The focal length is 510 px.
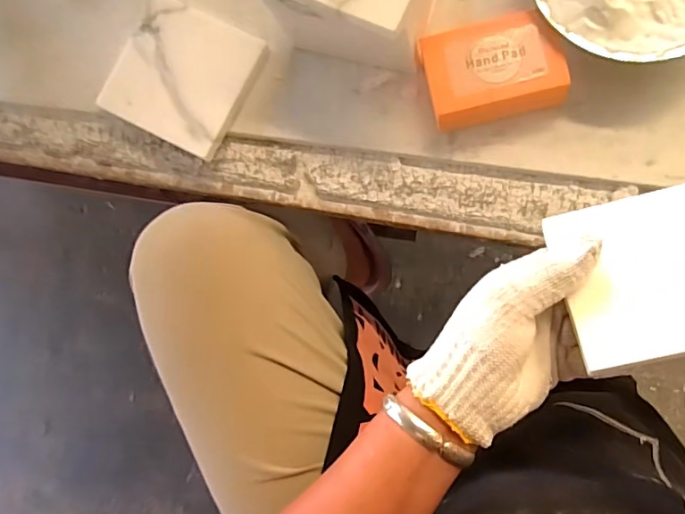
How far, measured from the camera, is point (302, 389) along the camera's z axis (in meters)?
0.376

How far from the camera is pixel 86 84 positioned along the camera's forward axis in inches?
18.53

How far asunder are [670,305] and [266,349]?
259 mm

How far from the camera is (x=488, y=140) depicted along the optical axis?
1.246 ft

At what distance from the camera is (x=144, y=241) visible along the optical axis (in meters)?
0.411

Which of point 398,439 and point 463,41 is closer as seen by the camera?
point 398,439

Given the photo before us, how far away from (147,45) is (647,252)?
394mm

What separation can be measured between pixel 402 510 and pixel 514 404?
0.289ft

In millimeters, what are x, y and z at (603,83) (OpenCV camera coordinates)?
(190, -124, 363)

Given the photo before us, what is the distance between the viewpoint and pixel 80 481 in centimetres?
133.5

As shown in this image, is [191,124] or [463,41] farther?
[191,124]

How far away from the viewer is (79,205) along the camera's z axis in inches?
57.97

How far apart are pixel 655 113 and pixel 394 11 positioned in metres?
0.199

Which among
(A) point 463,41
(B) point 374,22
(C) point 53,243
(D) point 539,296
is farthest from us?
(C) point 53,243

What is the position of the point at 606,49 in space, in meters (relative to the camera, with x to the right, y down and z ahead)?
(0.176, -0.135, 0.334)

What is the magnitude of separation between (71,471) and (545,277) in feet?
4.682

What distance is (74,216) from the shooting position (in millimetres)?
1464

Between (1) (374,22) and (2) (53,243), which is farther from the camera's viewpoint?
(2) (53,243)

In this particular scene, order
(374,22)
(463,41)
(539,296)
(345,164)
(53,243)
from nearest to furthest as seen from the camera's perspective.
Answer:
(539,296), (374,22), (463,41), (345,164), (53,243)

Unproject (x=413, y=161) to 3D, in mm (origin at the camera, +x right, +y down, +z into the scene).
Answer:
(59, -71, 403)

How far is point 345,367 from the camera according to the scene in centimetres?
40.4

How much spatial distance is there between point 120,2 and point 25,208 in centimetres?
117.0

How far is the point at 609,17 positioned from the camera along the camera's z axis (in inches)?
13.12
